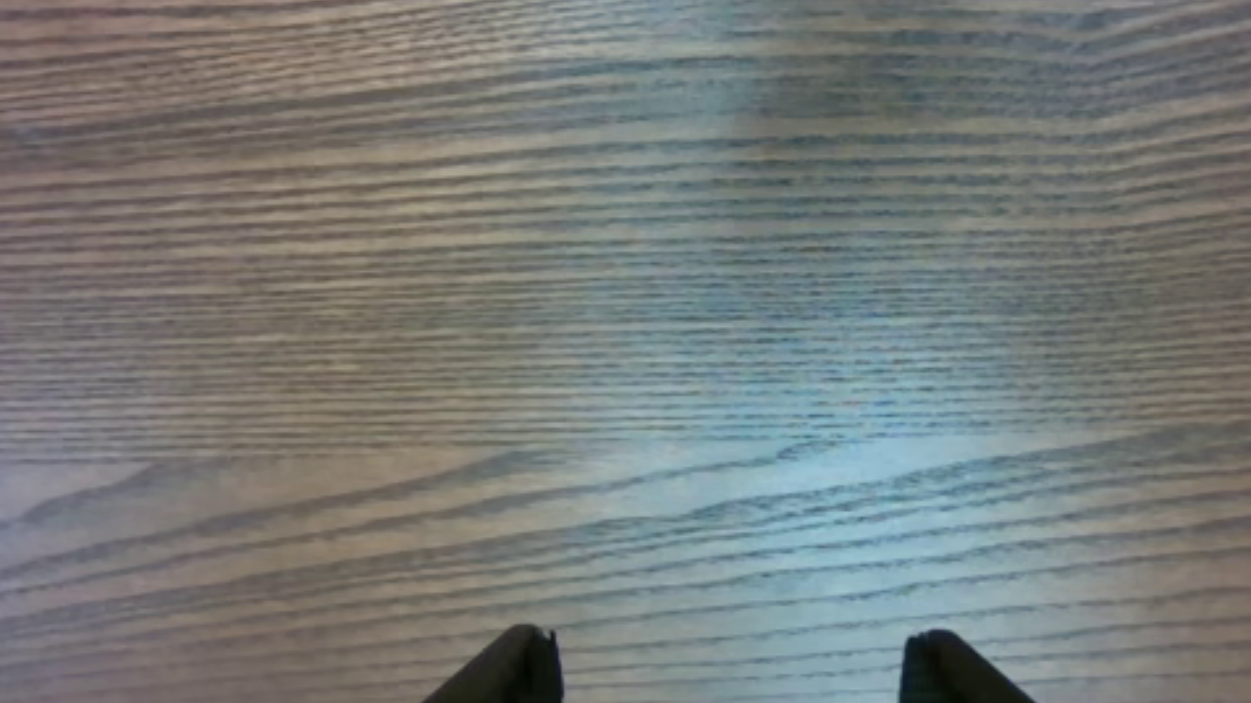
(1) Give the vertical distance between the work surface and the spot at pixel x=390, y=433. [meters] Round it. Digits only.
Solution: 0.00
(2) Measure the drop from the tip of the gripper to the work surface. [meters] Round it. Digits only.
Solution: 0.11
